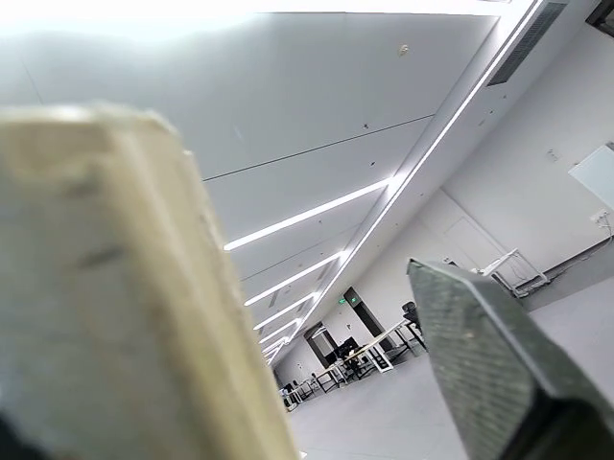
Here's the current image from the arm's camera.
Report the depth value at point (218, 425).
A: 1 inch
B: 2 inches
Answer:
B
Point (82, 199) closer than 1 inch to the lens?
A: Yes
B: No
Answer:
B
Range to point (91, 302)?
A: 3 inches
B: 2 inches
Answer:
B
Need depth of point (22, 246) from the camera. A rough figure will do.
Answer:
2 inches.
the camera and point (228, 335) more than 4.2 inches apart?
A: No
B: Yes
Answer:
A
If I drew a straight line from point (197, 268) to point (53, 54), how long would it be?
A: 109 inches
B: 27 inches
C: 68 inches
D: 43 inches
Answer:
C
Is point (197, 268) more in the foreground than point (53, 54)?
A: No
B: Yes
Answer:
B
